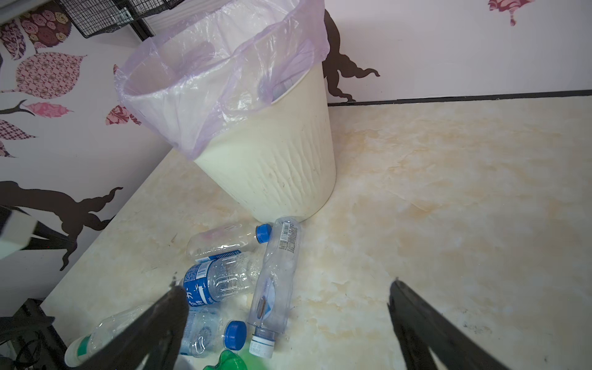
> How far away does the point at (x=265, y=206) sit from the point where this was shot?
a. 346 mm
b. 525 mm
a
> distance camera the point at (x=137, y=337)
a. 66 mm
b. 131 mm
a
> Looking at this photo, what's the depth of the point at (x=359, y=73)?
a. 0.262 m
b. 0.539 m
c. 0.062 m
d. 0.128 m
b
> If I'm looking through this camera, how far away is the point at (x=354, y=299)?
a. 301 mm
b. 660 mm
a
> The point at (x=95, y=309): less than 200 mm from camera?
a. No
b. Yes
a
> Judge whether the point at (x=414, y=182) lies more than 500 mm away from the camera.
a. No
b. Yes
a
